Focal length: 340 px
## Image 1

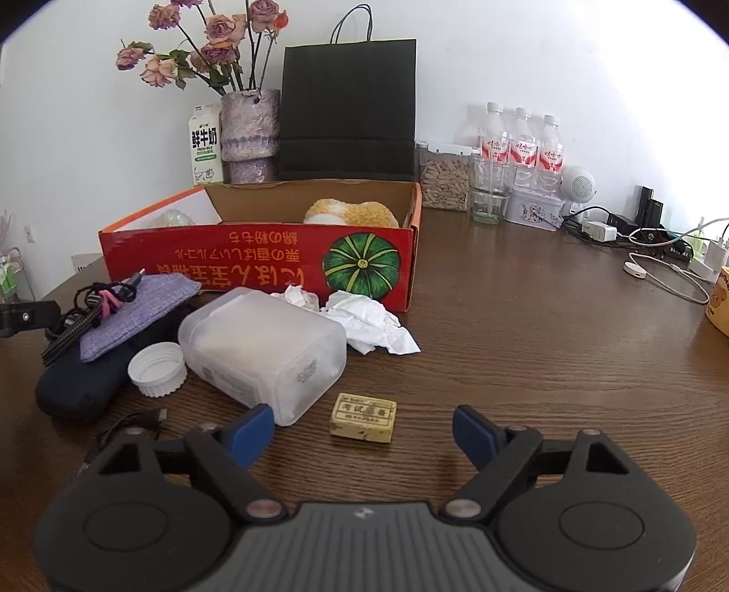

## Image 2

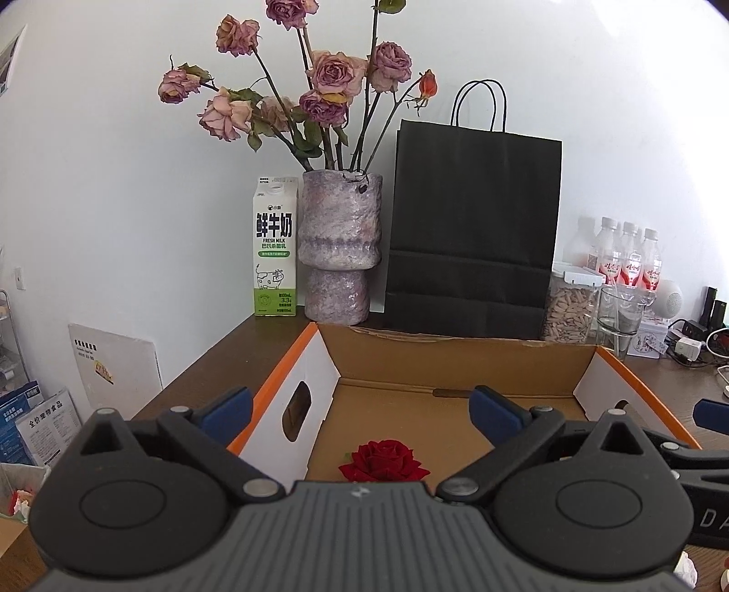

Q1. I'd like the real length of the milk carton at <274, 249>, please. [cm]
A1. Around 23.4 cm, longest side.

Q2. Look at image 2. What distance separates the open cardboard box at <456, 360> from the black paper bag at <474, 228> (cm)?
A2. Just about 22.2 cm.

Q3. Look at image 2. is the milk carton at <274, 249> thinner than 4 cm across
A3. nope

